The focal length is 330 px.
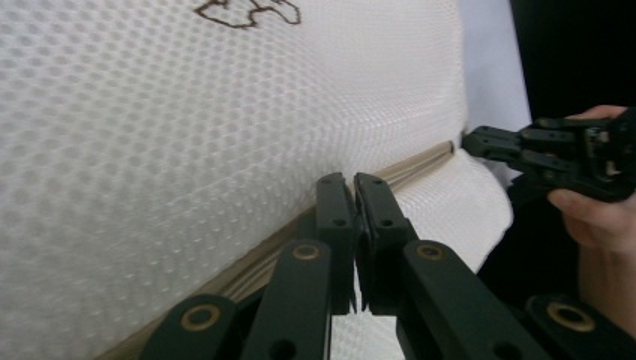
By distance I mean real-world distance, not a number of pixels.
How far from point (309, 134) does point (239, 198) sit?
3.7 centimetres

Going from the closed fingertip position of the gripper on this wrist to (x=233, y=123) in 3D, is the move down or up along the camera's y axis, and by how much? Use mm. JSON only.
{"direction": "up", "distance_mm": 27}

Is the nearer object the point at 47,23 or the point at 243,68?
the point at 47,23

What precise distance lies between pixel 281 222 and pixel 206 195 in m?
0.029

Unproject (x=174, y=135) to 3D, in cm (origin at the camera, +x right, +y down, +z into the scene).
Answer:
(-3.7, -1.1, 8.3)

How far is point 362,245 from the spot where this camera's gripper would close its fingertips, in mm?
27

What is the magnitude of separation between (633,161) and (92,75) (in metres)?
0.314

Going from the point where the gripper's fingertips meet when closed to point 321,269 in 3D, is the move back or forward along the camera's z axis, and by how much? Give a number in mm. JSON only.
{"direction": "back", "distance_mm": 48}

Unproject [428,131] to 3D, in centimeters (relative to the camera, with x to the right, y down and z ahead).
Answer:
(7.3, -3.3, 21.7)

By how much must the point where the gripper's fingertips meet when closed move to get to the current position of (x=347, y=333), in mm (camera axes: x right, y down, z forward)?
(1, 49, 6)

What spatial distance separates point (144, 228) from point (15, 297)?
0.081 ft

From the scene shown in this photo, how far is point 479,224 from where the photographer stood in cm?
22.8

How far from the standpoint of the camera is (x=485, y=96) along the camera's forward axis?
33.9cm

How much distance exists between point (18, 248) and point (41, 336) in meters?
0.023

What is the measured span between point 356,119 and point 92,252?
116mm

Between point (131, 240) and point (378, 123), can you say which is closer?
point (131, 240)

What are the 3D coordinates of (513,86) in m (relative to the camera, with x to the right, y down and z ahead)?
(0.239, -0.115, 0.396)

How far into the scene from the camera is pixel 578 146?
25.5 cm

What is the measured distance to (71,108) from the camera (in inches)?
3.44

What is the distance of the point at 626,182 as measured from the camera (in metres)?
0.236

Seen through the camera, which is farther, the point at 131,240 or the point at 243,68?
the point at 243,68

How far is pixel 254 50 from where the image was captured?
12.9 centimetres

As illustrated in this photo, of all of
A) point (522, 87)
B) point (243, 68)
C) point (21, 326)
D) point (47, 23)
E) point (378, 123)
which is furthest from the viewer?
point (522, 87)

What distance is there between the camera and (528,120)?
421 mm

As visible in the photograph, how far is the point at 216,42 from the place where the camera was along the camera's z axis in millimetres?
120

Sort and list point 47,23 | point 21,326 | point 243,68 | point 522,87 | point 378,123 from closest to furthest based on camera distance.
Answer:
point 21,326 → point 47,23 → point 243,68 → point 378,123 → point 522,87

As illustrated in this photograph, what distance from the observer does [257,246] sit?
98mm
